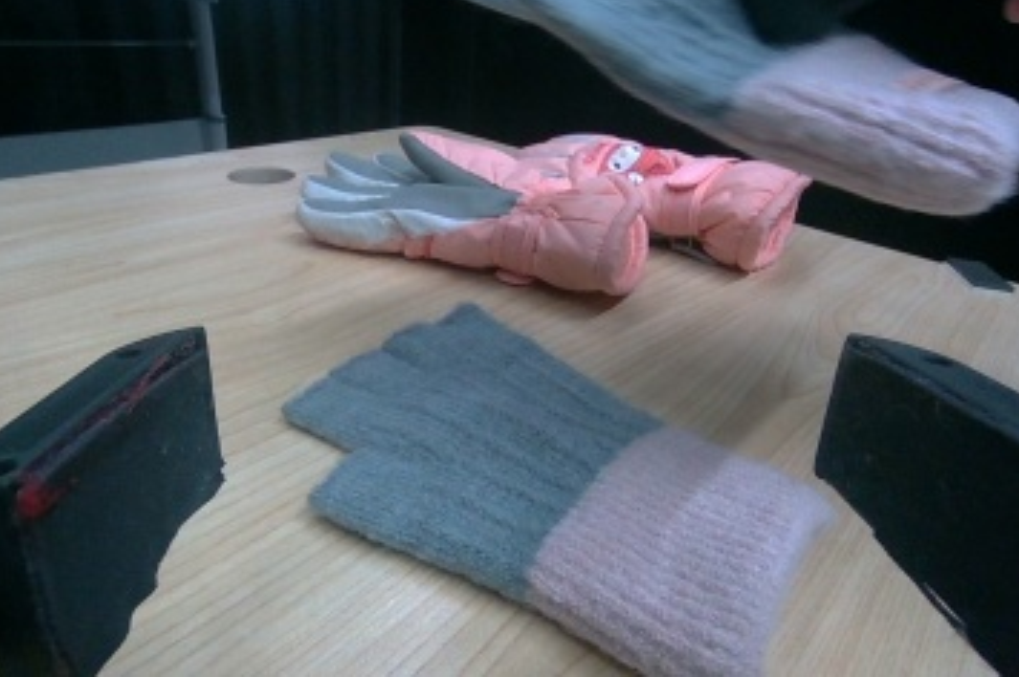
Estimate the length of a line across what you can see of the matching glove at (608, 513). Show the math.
Physical size ≈ 15.5 cm
Endpoints: (327, 377), (782, 598)
Size in the image = √((782 − 327)² + (598 − 377)²) = 506 px
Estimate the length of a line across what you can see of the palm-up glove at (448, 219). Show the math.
Physical size ≈ 18.8 cm
Endpoints: (299, 205), (648, 239)
Size in the image = √((648 − 299)² + (239 − 205)²) = 351 px
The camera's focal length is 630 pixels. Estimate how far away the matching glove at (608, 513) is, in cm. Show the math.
Distance = focal length × physical size ÷ size in the image = 630 × 15.5 ÷ 506 = 19.3 cm
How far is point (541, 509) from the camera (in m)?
0.169
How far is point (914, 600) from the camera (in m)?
0.164
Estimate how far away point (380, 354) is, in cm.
24.0
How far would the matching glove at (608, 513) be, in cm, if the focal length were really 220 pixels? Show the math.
Distance = focal length × physical size ÷ size in the image = 220 × 15.5 ÷ 506 = 6.7 cm
